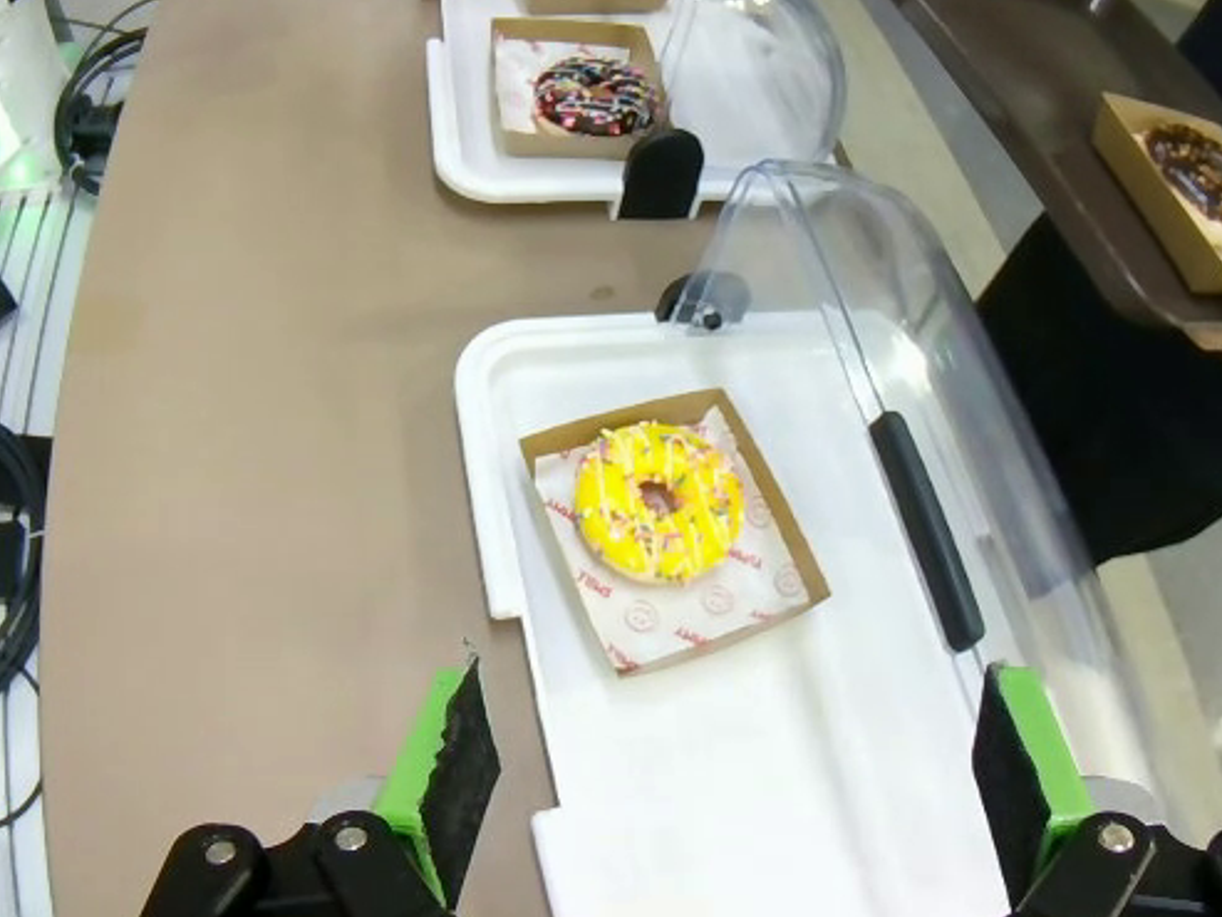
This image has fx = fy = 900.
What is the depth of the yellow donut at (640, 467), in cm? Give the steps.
True span ≈ 9.2 cm
Opposite edges: (576, 501), (742, 501)
Span in pixels = 742 - 576 = 166 px
Depth = focal length · true span / span in pixels = 900 · 9.2 / 166 = 49.9 cm
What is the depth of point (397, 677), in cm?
42.6
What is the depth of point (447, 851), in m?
0.104
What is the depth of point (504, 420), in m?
0.499
